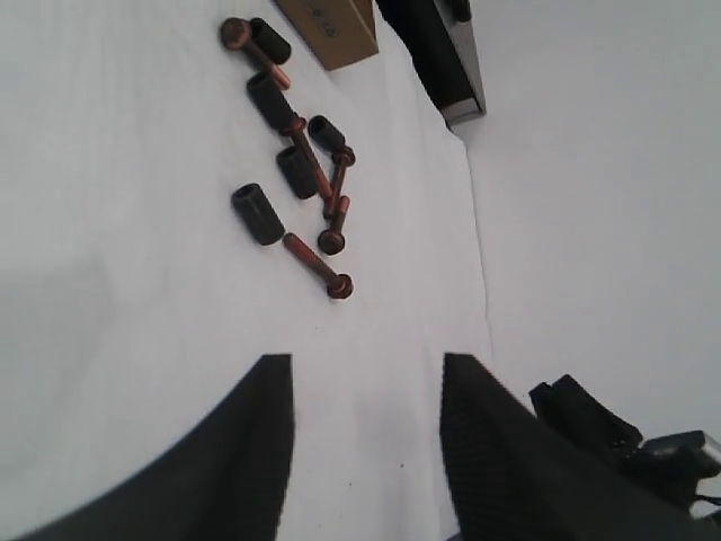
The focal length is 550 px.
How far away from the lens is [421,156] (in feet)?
2.40

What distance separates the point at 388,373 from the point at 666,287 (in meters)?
0.55

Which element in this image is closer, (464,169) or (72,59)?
(72,59)

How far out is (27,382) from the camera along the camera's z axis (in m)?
0.18

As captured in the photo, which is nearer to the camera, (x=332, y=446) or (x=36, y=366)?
(x=36, y=366)

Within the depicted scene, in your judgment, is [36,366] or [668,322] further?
[668,322]

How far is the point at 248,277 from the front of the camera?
310 millimetres

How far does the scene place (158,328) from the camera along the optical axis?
0.788ft

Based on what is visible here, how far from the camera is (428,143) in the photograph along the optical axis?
2.555 feet

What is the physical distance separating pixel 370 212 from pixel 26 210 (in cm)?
33.5

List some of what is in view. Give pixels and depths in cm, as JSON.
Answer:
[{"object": "box", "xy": [334, 27], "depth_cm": 44.6}]

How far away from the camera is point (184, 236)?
0.27 meters

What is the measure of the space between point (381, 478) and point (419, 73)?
669 millimetres

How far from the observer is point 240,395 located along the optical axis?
96mm

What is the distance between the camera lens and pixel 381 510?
0.39 metres

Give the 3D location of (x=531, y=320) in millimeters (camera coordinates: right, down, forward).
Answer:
(268, 118, 883)

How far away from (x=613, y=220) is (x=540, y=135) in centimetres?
19.9

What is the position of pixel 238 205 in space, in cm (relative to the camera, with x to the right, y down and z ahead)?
(-6.9, -2.3, 31.2)
